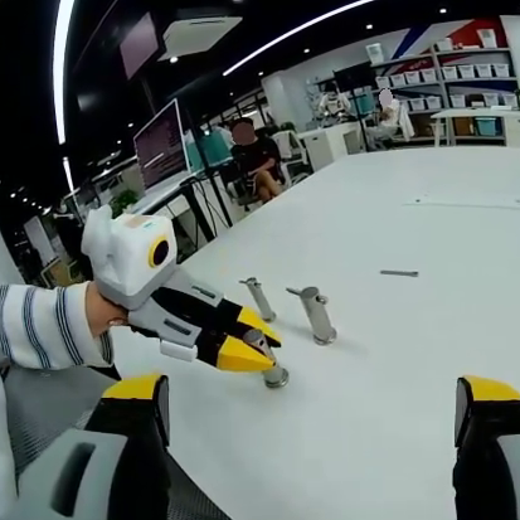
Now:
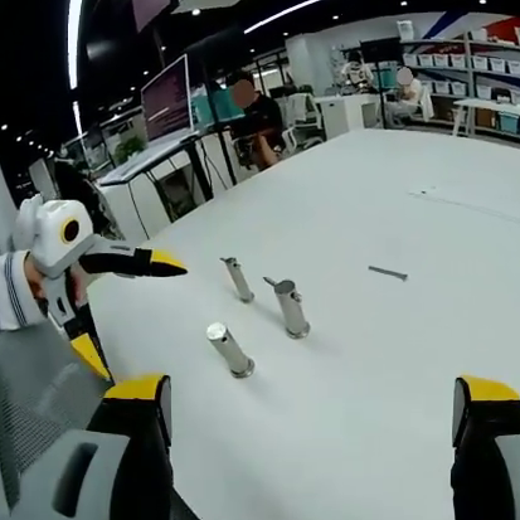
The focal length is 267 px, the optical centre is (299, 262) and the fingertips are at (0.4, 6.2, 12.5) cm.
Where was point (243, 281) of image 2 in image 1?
[265, 301]
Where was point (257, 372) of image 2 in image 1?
[291, 381]
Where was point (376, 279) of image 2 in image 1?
[389, 280]
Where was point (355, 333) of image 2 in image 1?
[379, 330]
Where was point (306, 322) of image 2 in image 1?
[332, 328]
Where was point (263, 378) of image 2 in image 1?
[297, 386]
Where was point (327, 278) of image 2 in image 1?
[345, 287]
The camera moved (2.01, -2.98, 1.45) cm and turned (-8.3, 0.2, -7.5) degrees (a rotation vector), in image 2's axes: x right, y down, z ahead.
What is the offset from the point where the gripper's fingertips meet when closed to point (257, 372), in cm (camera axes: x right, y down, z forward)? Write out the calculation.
Same point in image 1: (291, 381)
Lens distortion: small
Corrected for the turn = (291, 381) rotated by (8.3, -0.2, 7.5) degrees = (278, 335)
Parallax in y = 335 - 372 = -37 px
Pixels from centre = 335 - 262 = 73 px
Depth = (focal length * move down - pixels from centre * move ahead) / parallax = (267 * (-2.98) - 73 * 1.45) / (-37) = (-795.66 - 105.85) / (-37) = -901.51 / (-37) = 24.4 cm
Right of the camera: about -4.1 cm
Down from the camera: about 10.8 cm
Offset = (right, down, depth) - fingertips = (-4.1, 10.8, 24.4) - (0.4, 6.2, 12.5) = (-4.5, 4.6, 11.9) cm
Between the fingers? no
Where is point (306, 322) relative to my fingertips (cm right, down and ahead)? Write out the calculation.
Same point in image 1: (332, 328)
Lens distortion: small
Corrected for the turn = (332, 328) rotated by (8.3, -0.2, 7.5) degrees = (324, 292)
Parallax in y = 292 - 322 = -30 px
Pixels from centre = 292 - 262 = 30 px
Depth = (focal length * move down - pixels from centre * move ahead) / parallax = (267 * (-2.98) - 30 * 1.45) / (-30) = (-795.66 - 43.5) / (-30) = -839.16 / (-30) = 28.0 cm
Right of the camera: about 0.8 cm
Down from the camera: about 6.5 cm
Offset = (right, down, depth) - fingertips = (0.8, 6.5, 28.0) - (0.4, 6.2, 12.5) = (0.4, 0.3, 15.5) cm
Between the fingers? no
